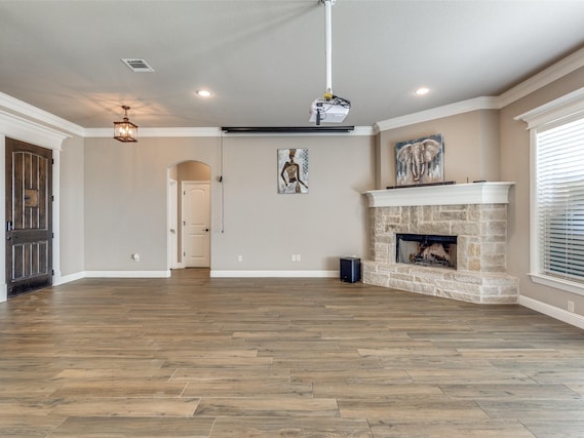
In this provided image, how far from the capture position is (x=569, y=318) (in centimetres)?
354

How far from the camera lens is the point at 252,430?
68.8 inches

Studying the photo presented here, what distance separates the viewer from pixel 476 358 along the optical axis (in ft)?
8.71

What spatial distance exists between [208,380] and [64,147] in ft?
17.6

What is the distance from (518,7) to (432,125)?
2595mm

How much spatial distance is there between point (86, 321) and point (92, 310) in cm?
47

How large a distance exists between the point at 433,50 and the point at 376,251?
3.38 meters

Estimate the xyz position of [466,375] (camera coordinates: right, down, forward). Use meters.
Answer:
(1.28, 1.16, 2.36)

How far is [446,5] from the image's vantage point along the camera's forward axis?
101 inches

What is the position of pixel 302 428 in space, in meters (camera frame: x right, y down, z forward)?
(0.06, 1.17, 1.77)

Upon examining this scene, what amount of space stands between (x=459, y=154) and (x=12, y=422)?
560 cm

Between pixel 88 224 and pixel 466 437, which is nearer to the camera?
pixel 466 437

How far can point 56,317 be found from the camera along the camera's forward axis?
3.63 metres

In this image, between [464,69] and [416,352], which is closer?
[416,352]

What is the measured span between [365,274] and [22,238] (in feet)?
18.0

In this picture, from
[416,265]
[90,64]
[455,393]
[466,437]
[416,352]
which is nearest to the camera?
[466,437]

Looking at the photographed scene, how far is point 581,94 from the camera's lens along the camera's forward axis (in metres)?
3.33

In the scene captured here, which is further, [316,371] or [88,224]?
[88,224]

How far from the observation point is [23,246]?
15.2ft

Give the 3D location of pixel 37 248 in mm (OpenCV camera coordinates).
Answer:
(-4049, 472, 4906)

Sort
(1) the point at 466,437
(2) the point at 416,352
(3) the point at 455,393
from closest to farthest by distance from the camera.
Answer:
1. (1) the point at 466,437
2. (3) the point at 455,393
3. (2) the point at 416,352

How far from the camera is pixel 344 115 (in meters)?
2.77

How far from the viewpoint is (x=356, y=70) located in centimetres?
367
